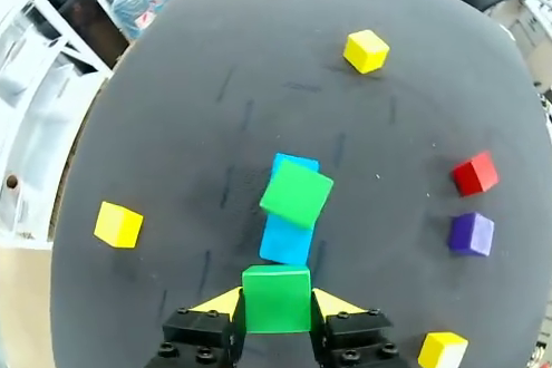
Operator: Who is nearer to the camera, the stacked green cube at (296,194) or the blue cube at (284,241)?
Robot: The stacked green cube.
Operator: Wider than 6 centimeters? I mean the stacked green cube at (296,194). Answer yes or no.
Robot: No.
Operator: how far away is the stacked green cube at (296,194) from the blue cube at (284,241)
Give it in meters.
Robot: About 0.038 meters.
